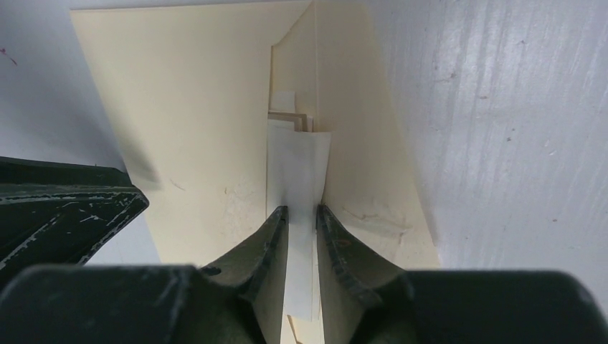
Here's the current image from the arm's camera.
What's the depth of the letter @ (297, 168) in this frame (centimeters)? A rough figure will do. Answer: 14 cm
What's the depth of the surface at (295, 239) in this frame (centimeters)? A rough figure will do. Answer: 16 cm
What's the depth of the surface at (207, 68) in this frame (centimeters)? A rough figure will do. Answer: 13 cm
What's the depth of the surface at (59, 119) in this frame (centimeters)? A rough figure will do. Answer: 17 cm
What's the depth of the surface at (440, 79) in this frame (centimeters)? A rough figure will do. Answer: 11 cm
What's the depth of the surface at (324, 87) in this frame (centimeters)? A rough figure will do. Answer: 12 cm
